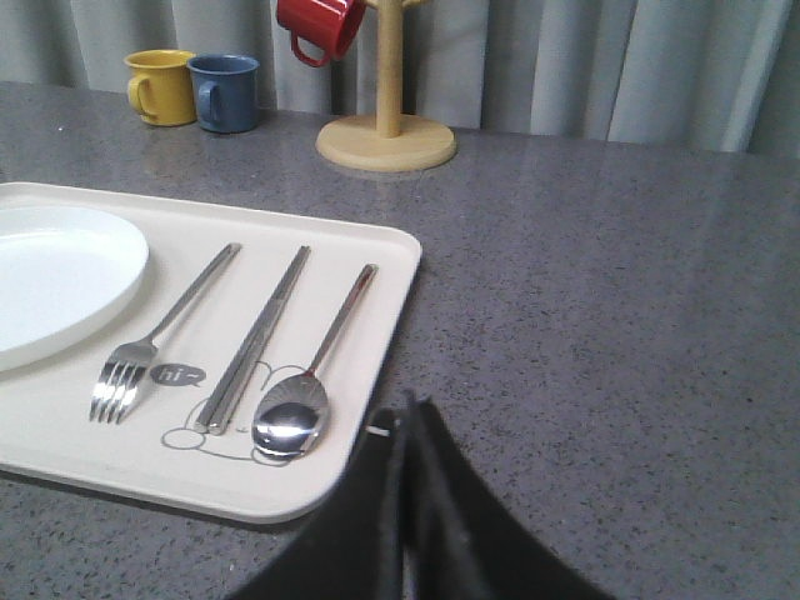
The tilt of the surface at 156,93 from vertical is 4 deg.
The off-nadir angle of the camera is 55 deg.
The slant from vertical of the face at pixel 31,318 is 88 deg.
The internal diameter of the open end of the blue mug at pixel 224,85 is 6.3 cm.
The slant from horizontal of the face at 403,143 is 2 deg.
